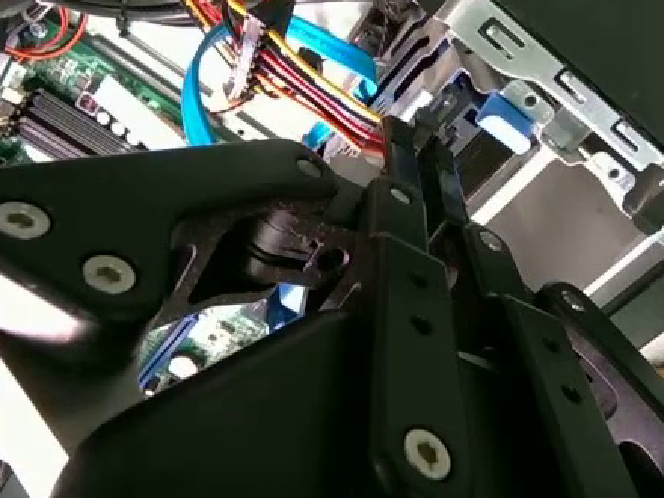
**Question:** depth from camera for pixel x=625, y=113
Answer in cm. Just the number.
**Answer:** 15.4

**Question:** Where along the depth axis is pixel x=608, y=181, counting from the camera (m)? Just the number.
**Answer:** 0.177

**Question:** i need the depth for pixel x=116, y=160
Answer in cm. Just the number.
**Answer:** 9.0

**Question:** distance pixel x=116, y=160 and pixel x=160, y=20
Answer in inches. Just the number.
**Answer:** 8.0

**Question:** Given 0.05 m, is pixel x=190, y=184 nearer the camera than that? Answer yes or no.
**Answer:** no

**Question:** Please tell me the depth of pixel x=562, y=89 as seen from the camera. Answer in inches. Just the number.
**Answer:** 6.0

